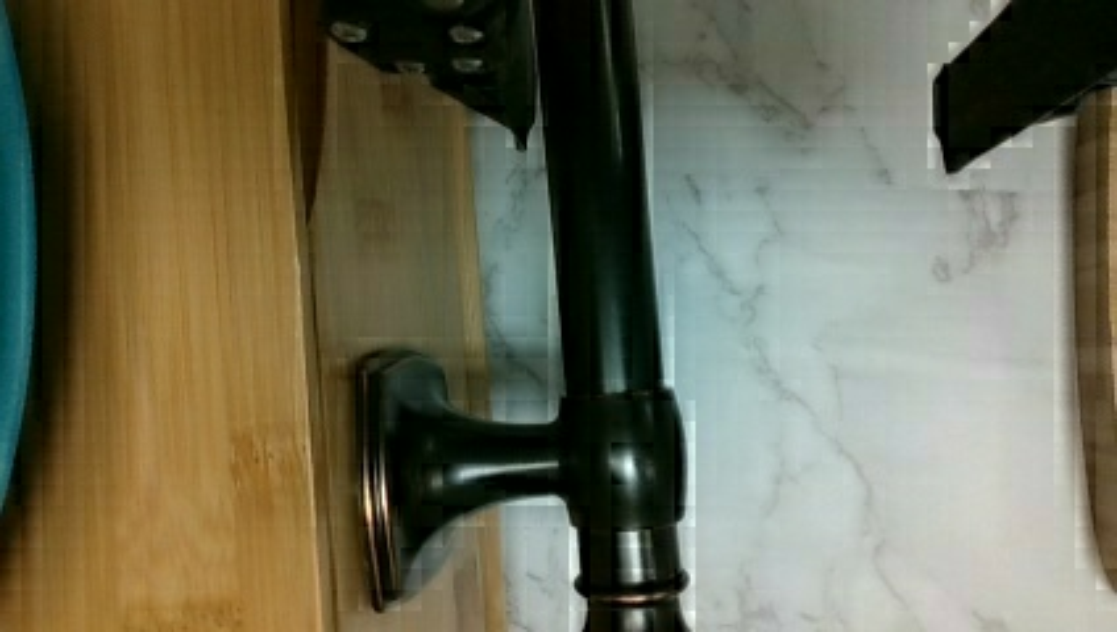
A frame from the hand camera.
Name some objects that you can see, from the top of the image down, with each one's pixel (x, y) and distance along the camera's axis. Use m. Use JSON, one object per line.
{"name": "teal plate", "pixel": [17, 209], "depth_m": 0.114}
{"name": "dark bronze metal handle", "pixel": [615, 448], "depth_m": 0.163}
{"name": "bamboo wood board", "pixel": [177, 472], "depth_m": 0.134}

